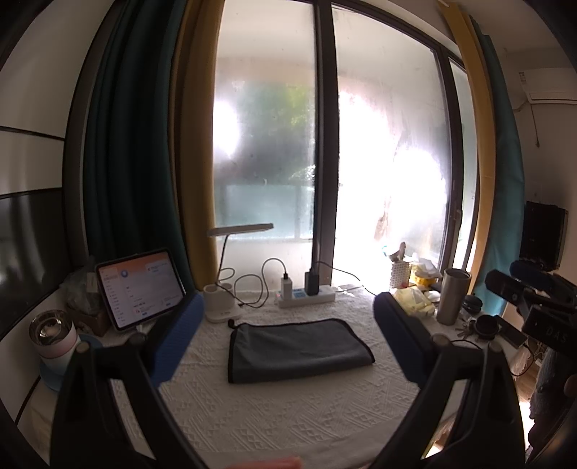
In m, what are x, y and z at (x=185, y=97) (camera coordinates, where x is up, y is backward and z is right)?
(0.385, -0.492, -0.285)

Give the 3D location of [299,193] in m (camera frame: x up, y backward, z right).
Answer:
(0.153, -0.831, 0.050)

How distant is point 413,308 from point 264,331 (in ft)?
1.351

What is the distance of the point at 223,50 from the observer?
2.042 ft

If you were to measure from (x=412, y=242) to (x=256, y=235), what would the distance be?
0.774 meters

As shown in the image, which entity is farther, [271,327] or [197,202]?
[197,202]

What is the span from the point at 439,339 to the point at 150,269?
2.112ft

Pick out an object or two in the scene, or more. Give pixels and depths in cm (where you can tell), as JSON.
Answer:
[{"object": "lit tablet", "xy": [139, 289], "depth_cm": 48.4}, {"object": "white desk lamp", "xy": [227, 288], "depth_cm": 61.7}, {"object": "cup", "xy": [54, 336]}, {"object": "dark grey towel", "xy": [296, 348], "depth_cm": 45.0}, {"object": "white textured tablecloth", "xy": [289, 415], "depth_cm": 27.9}]

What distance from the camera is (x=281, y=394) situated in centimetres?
32.6

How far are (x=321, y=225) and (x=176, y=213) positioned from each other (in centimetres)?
50.7

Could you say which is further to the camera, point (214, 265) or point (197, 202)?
point (214, 265)

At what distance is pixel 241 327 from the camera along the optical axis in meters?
0.508

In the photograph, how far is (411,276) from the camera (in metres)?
0.718

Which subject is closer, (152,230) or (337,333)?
(337,333)

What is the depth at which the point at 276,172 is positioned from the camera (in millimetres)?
792

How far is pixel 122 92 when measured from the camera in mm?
416

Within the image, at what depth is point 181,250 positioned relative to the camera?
2.018 feet

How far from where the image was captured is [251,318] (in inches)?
23.02
